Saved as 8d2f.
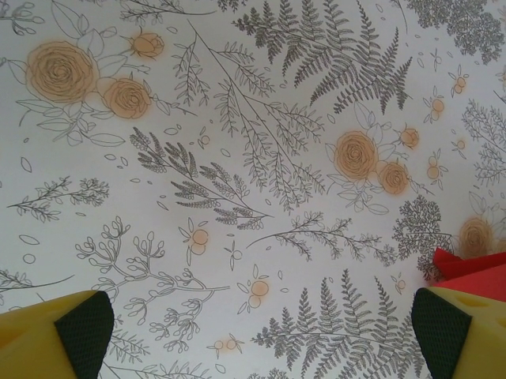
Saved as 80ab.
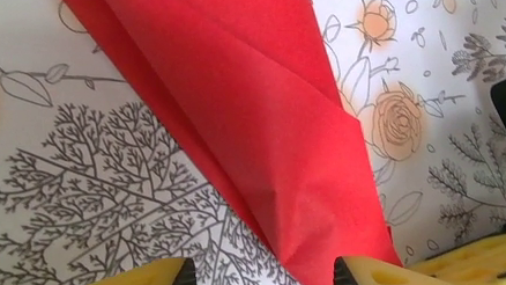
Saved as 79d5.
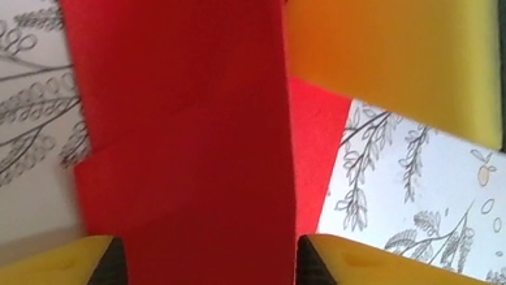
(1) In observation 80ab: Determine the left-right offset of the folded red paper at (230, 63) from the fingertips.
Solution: Left: 0.3 in
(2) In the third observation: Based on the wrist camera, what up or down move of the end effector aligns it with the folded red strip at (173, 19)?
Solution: Up: 1.4 in
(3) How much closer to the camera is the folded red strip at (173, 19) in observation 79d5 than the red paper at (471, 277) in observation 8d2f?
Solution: 5.5 in
